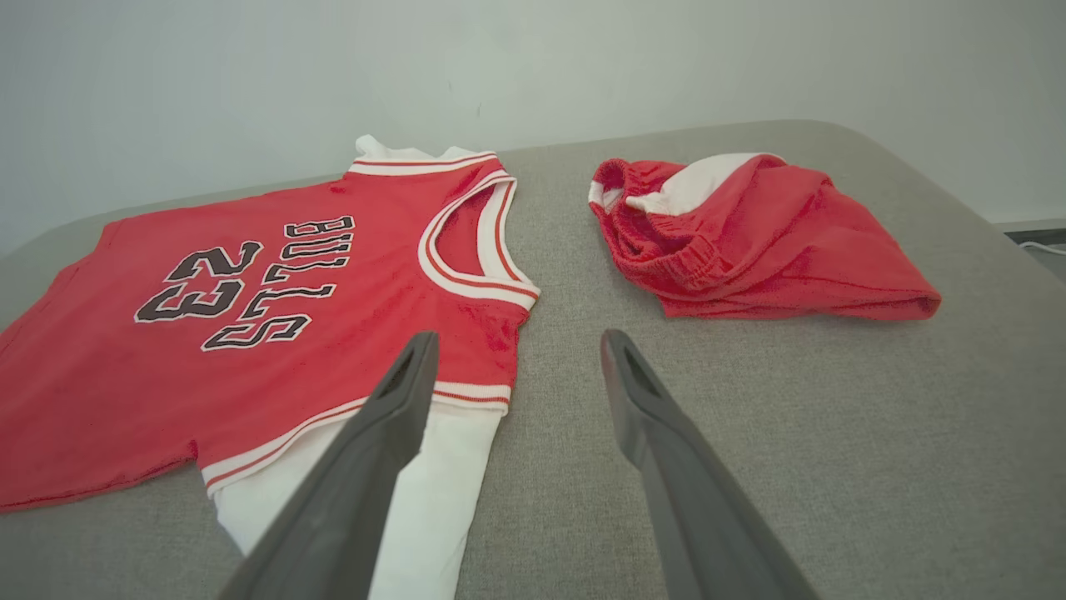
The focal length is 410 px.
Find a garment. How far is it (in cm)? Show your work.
Pixel: (738, 236)
Endpoints: (603, 234), (890, 237)
Size in the image = √((890 - 603)² + (237 - 234)²) = 287 px
Real size ≈ 16.5 cm
Depth = focal length × real size / size in the image = 410 × 16.5 / 287 = 23.6 cm
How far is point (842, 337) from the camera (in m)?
0.220
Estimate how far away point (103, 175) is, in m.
0.629
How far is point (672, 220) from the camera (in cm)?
24.2
